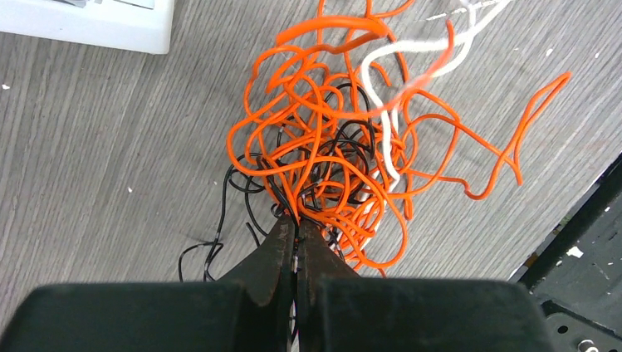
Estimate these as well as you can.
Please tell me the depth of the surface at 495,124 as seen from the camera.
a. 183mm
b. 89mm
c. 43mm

a

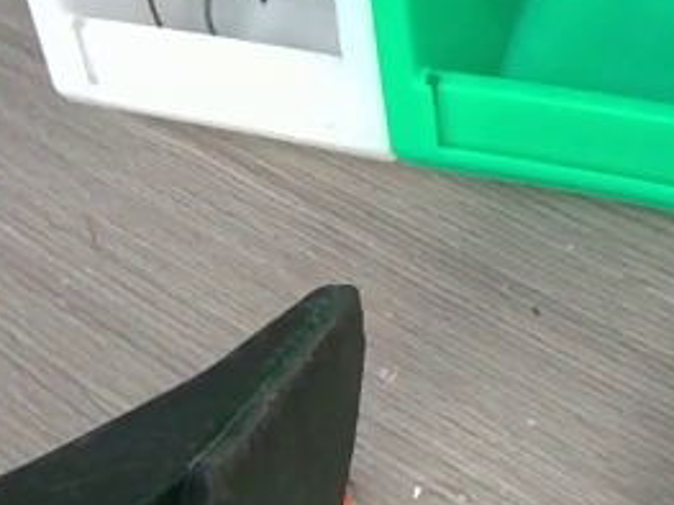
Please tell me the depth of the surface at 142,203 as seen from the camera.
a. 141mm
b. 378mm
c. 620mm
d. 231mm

b

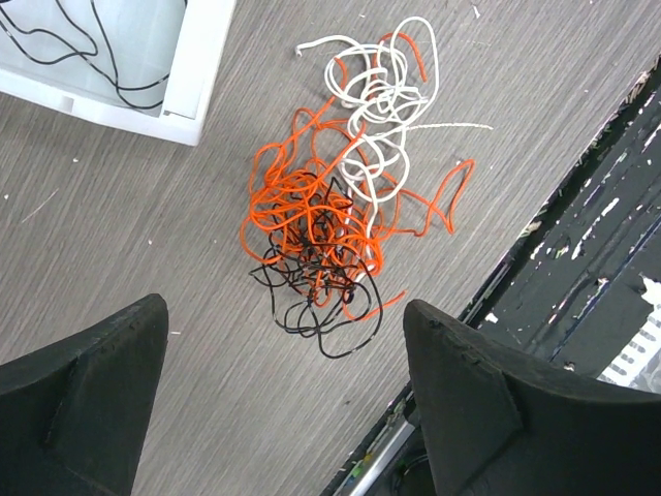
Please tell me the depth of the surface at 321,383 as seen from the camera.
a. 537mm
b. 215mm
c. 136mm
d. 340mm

d

